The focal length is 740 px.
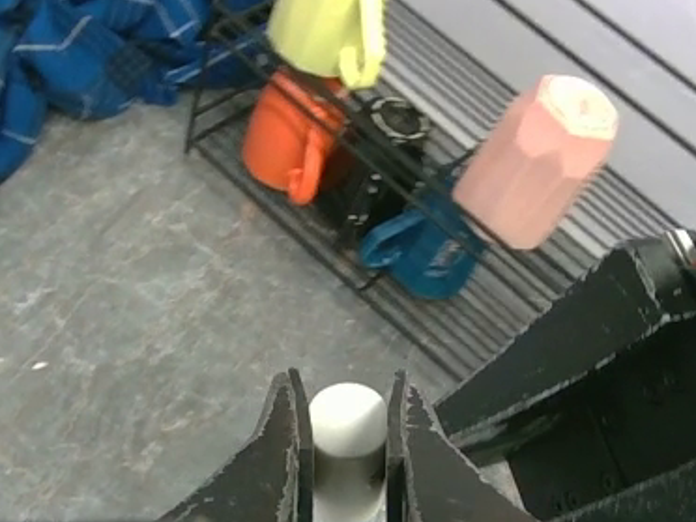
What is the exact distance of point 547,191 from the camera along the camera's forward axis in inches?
19.72

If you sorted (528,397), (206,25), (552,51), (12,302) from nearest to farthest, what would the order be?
(528,397), (12,302), (206,25), (552,51)

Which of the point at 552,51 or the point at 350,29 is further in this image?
the point at 552,51

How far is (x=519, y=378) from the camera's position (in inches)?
6.83

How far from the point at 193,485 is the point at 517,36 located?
1.826ft

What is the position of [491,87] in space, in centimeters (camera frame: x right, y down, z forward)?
(16.0, -19.4, 82.6)

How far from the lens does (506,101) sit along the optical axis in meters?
0.820

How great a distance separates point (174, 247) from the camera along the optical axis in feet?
2.070

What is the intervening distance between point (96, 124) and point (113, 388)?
10.50 inches

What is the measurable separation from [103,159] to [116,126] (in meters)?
0.045

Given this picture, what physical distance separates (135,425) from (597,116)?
0.390 m

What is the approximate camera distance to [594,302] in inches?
6.37

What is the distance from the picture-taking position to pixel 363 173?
0.619 meters

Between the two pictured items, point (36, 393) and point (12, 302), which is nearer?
point (36, 393)

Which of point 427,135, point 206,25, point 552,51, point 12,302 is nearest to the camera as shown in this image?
point 12,302

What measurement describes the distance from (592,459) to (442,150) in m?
0.487

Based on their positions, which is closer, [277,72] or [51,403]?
[51,403]

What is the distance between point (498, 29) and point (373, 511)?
2.398ft

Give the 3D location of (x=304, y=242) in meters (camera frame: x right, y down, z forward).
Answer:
(-0.039, -0.016, 0.670)

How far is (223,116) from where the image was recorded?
730mm

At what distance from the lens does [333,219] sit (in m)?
0.665

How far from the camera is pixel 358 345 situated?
0.629 meters

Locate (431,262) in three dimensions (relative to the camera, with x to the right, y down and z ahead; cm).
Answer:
(7.2, 0.2, 63.2)
